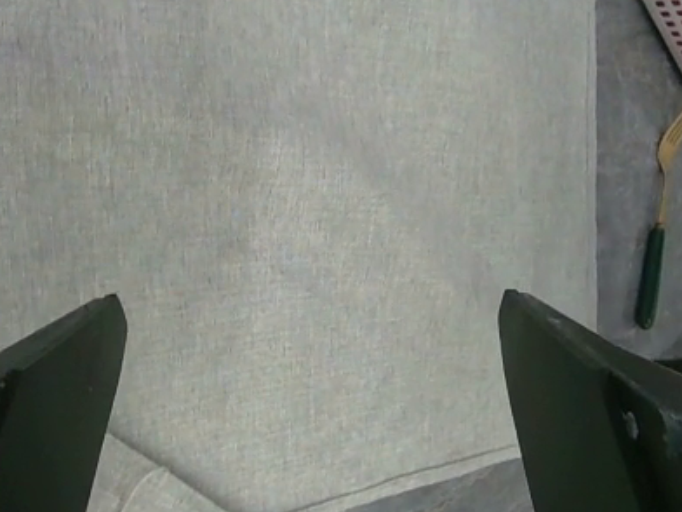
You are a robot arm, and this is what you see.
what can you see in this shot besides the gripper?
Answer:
cloth, fork, part of a perforated item
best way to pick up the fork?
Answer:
grip it by the handle
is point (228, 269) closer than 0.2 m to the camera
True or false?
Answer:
false
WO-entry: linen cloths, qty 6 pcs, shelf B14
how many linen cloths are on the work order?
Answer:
6 pcs
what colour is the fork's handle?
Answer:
dark green
